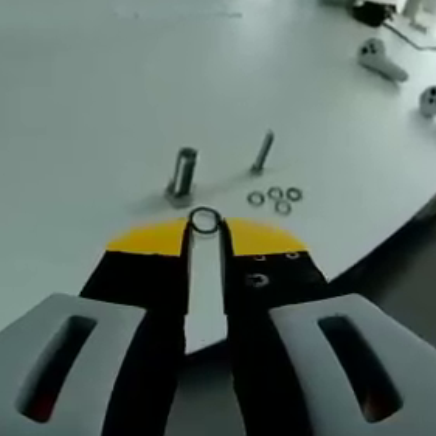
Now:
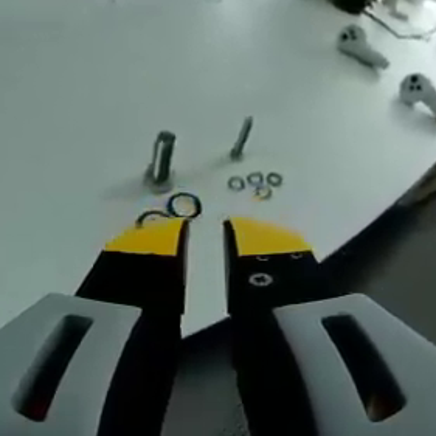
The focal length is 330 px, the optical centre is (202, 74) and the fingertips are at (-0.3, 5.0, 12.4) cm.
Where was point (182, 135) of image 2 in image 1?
[202, 150]
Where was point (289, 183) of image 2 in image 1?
[308, 198]
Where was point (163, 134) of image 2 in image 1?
[186, 150]
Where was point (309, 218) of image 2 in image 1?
[325, 233]
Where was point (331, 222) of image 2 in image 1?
[348, 239]
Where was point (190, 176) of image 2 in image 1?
[210, 191]
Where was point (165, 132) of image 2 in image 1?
[187, 149]
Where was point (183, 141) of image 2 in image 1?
[204, 156]
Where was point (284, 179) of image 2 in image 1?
[304, 194]
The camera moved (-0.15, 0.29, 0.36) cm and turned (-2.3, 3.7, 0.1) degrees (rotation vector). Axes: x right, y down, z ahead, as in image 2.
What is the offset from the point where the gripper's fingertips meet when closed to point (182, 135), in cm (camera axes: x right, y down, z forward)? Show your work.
In image 1: (202, 150)
Lens distortion: small
With the camera's turn undone = (202, 150) rotated by (2.3, -3.7, -0.1) degrees = (181, 136)
Shift in x = 181 - 182 = -1 px, too small to triangulate
Depth by eye ≈ 38.8 cm
Right of the camera = (x - centre x) * depth / focal length = (182 - 202) * 38.8 / 330 = -2.4 cm
Down from the camera = (y - centre y) * depth / focal length = (135 - 74) * 38.8 / 330 = 7.2 cm
From the fingertips = (right, down, depth) - fingertips = (-2.4, 7.2, 38.8) - (-0.3, 5.0, 12.4) = (-2.1, 2.2, 26.4) cm
Is that point where the fingertips would close? no
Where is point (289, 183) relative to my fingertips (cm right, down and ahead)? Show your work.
In image 1: (308, 198)
Lens distortion: too large to triangulate
Depth by eye ≈ 35.6 cm
Right of the camera ≈ 10.1 cm
Down from the camera ≈ 12.6 cm
From the fingertips = (right, down, depth) - fingertips = (10.1, 12.6, 35.6) - (-0.3, 5.0, 12.4) = (10.4, 7.6, 23.2) cm
Is that point where the fingertips would close? no
